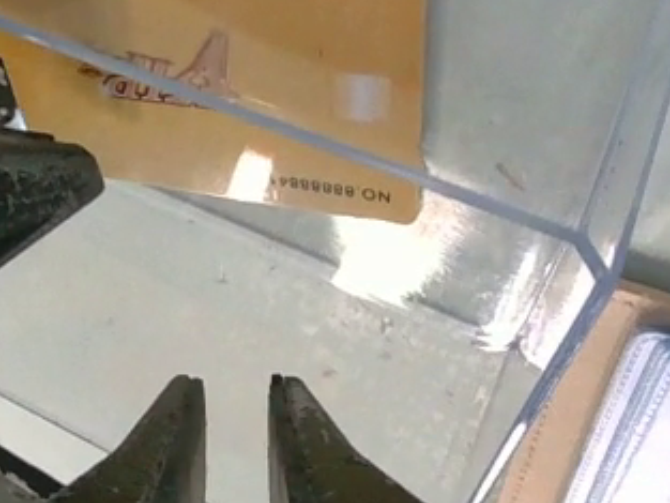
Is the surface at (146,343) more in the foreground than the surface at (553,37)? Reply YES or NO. NO.
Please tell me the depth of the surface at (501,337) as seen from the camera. 19.9 centimeters.
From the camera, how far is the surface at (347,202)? 18.8 centimeters.
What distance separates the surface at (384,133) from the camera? 17.3 centimeters.
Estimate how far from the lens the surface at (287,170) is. 18.7 centimeters.
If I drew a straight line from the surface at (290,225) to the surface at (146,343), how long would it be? 7.8 centimeters.
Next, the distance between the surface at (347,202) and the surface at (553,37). 5.5 centimeters.
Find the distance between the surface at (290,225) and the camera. 20.3 centimeters.
